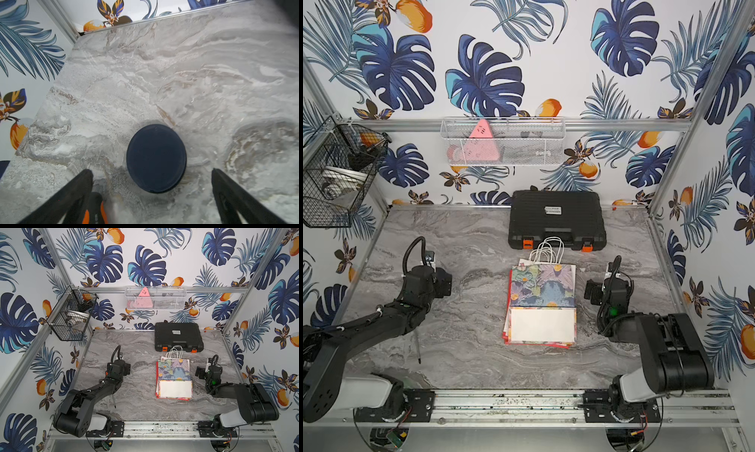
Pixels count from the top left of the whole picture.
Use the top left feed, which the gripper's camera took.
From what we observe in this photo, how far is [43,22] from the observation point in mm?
336

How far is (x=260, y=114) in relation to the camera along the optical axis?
176 millimetres

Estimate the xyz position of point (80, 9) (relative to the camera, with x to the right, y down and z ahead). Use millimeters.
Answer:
(-228, -317, 402)

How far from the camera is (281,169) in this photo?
0.477 feet

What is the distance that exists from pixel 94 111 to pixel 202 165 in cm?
20.8

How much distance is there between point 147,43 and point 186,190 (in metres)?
0.304

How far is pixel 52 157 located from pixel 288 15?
0.520 m

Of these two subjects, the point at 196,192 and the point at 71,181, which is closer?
the point at 71,181

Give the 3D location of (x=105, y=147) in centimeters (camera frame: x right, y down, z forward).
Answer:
(-7.2, 5.4, 21.0)

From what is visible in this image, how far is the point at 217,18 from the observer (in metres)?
0.294

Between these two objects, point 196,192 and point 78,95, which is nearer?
point 196,192

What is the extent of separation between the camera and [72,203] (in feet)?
0.259

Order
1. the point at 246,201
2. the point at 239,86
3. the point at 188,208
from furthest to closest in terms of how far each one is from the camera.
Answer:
1. the point at 239,86
2. the point at 188,208
3. the point at 246,201

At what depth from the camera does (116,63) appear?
304 mm

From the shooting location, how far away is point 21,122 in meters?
0.298

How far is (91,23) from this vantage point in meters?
0.432

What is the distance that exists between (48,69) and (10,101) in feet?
0.379
